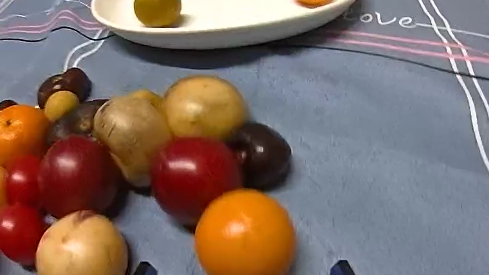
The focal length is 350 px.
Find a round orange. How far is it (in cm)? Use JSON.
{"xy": [245, 242], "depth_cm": 11.0}
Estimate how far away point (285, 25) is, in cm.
20.8
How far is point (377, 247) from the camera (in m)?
0.138
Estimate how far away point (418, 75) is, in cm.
20.3
